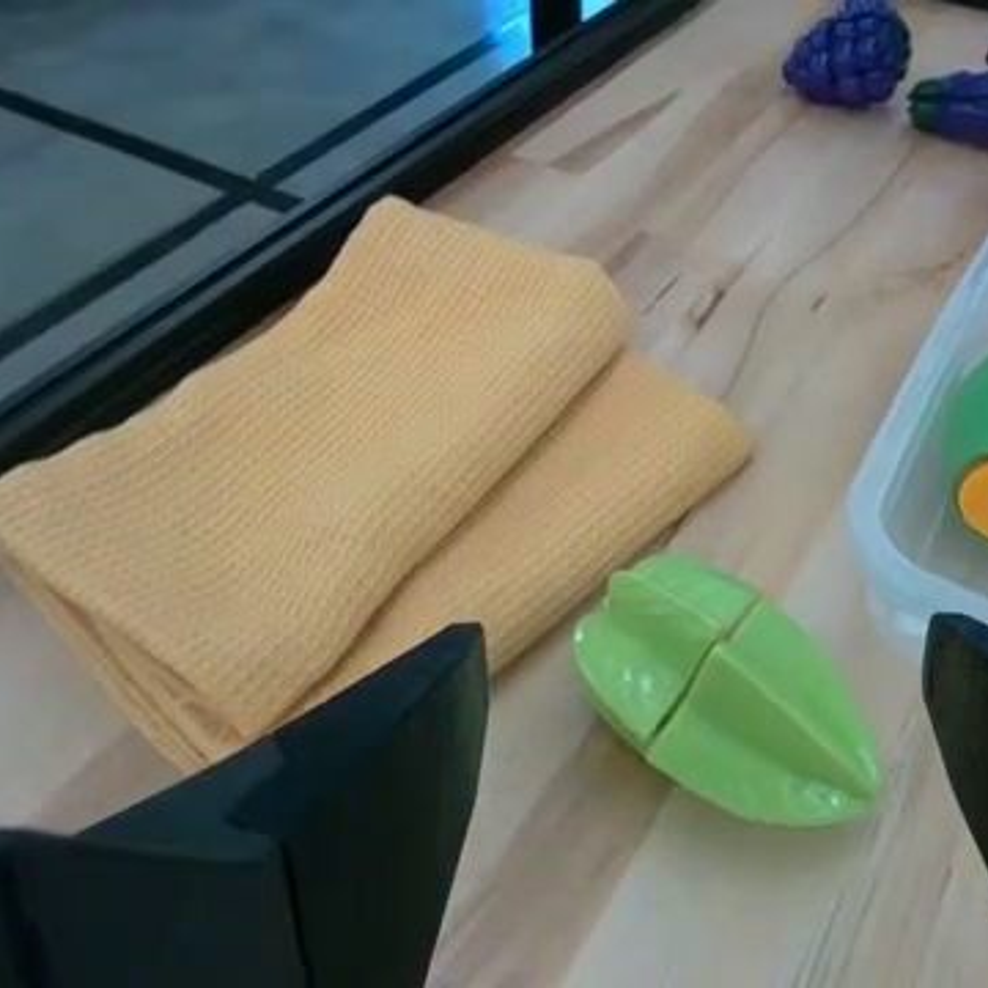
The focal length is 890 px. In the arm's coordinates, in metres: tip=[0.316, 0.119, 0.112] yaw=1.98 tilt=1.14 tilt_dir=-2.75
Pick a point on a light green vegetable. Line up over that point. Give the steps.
Light green vegetable: at (736, 695)
Spot straight below the gripper: (656, 974)
Gap right in the picture ≈ 0.018 m
Gap up in the picture ≈ 0.048 m
Picture right, in the arm's axes = (cos(yaw), sin(yaw)) = (cos(1.98), sin(1.98)) = (-0.398, 0.917)
Picture up, in the arm's axes = (-sin(yaw), cos(yaw)) = (-0.917, -0.398)
Move = gap right × picture right + gap up × picture up = 0.018 × (-0.398, 0.917) + 0.048 × (-0.917, -0.398) = (-0.051, -0.003) m
Target = tip + move = (0.316, 0.119) + (-0.051, -0.003) = (0.265, 0.116) m
Length of the move = √((-0.051)² + (-0.003)²) = 0.051 m
Lined up to begin with (within 0.02 m)? 0.051 ≥ 0.02, so no
